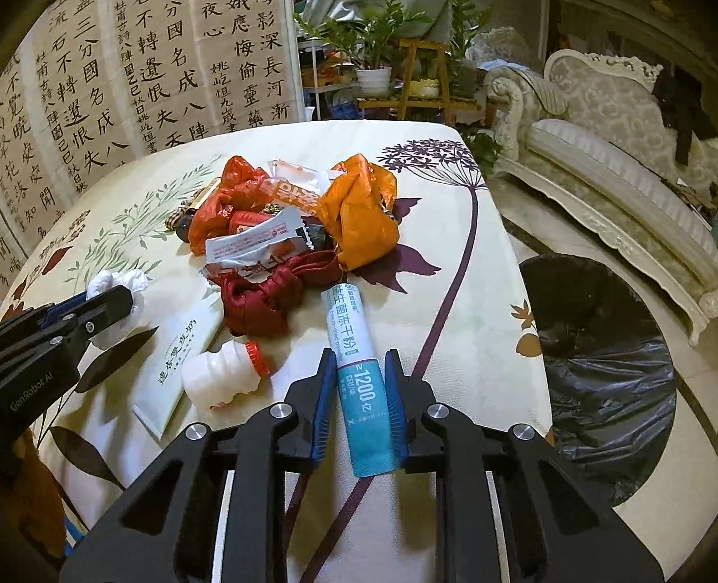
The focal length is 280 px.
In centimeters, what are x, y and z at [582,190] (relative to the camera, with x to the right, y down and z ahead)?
(109.3, -49.4, 98.5)

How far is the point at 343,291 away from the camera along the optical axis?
14.2cm

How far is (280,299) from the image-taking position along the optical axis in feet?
0.454

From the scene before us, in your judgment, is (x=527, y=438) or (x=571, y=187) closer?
(x=527, y=438)

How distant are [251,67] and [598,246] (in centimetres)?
175.5

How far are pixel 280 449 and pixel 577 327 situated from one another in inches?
15.81

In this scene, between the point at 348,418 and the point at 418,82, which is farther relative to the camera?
the point at 418,82

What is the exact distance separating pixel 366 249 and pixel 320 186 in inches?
3.57

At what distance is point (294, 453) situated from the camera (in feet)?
0.205

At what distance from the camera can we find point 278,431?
0.223 ft

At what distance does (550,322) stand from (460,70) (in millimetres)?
1145

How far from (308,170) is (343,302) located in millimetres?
142

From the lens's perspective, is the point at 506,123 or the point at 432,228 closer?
the point at 432,228

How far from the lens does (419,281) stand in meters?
0.158

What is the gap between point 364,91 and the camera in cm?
96.5

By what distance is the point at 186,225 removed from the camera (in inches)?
7.40

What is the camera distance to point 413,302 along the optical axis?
0.149m

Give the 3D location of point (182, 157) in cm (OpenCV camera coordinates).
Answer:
(-28.6, -21.6, 35.1)

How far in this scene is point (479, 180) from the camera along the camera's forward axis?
0.772 ft

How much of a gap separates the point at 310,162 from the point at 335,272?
7.19 inches

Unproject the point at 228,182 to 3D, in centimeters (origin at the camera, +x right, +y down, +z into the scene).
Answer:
(-9.9, -8.2, 18.6)

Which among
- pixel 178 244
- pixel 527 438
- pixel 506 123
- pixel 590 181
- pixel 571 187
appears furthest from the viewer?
pixel 506 123

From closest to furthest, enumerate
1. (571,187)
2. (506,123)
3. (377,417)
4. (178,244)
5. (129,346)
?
(377,417), (129,346), (178,244), (571,187), (506,123)
